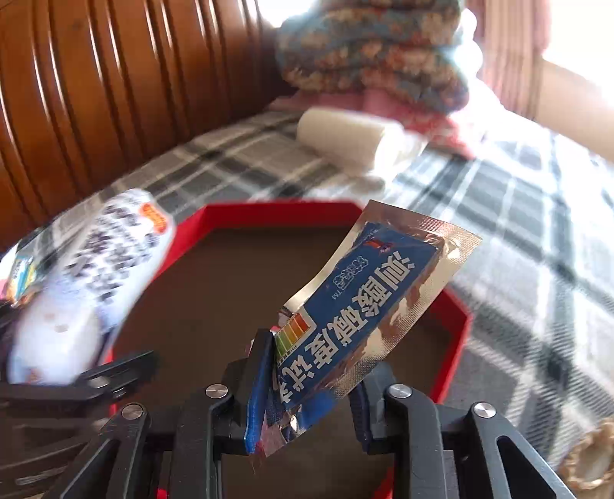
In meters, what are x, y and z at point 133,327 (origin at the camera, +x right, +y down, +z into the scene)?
(-0.147, 0.065, 0.159)

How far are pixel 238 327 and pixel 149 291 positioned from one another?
9.9cm

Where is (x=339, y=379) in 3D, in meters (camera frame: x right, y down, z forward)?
(0.011, 0.045, 0.075)

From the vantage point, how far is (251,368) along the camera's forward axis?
0.273ft

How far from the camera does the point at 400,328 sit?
0.231 ft

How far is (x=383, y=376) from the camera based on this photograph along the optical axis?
79 mm

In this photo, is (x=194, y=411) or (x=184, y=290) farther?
(x=184, y=290)

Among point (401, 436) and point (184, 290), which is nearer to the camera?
point (401, 436)

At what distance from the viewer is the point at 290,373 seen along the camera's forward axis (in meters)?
0.089

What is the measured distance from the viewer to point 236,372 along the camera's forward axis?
0.083 metres

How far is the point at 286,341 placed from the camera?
0.099 meters

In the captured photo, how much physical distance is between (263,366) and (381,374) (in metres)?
0.045

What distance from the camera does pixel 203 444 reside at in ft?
0.149

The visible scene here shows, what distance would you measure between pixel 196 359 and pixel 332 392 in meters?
0.113

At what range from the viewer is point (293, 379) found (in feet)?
0.285

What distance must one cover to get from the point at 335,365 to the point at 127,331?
0.595 ft

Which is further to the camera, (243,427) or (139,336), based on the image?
(139,336)

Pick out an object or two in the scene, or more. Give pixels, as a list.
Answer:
- tray (268,209)
